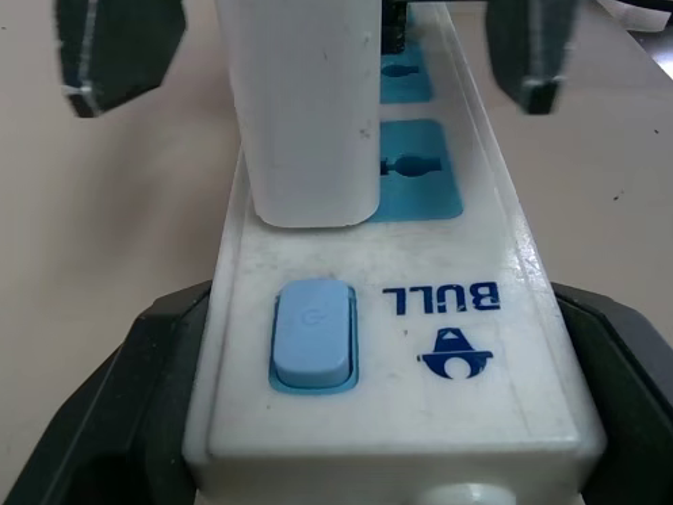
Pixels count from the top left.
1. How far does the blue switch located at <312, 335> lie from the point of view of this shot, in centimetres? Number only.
8.0
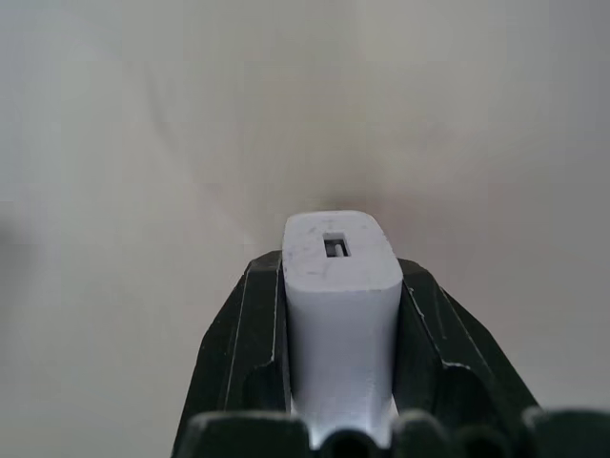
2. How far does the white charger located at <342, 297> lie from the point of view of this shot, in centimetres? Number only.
6.8
